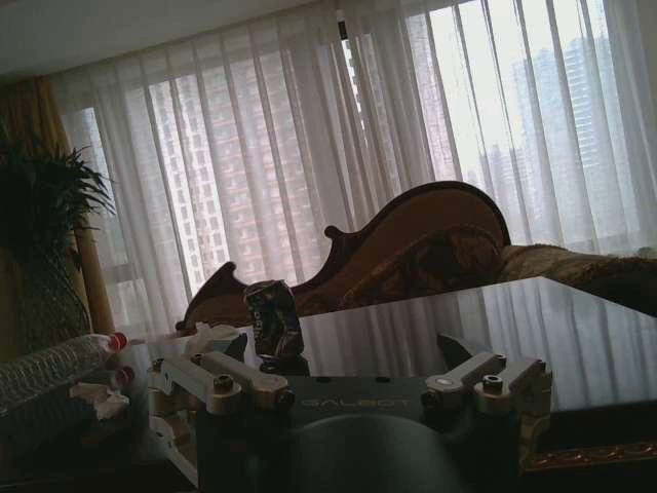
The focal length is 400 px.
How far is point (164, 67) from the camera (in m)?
2.609
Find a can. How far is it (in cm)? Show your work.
Pixel: (274, 319)
Edge pixels: (264, 282), (282, 358)
Size in pixels = √((282 - 264)² + (358 - 282)²) = 78 px
True size ≈ 9.4 cm
Distance = focal length × true size / size in pixels = 400 × 9.4 / 78 = 48.2 cm
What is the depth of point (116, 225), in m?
2.713
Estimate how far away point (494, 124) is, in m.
2.403
